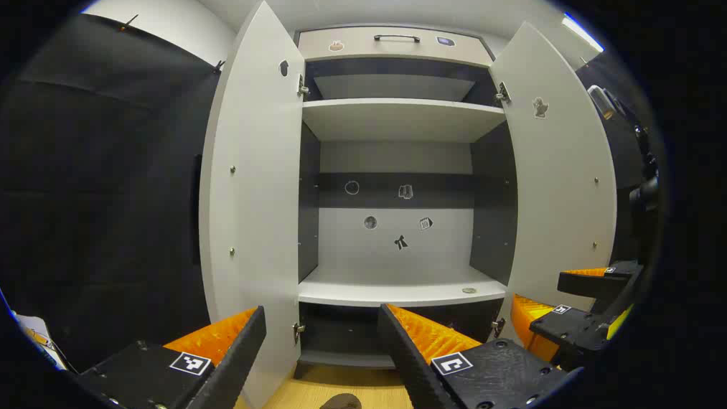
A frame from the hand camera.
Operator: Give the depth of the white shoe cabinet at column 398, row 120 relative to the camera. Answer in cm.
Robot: 54.5 cm
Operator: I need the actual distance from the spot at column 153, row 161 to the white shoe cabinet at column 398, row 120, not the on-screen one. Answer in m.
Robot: 0.869 m
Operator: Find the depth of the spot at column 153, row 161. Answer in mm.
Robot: 573 mm
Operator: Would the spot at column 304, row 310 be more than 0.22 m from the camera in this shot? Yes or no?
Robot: yes
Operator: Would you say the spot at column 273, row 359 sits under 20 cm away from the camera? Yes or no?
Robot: no
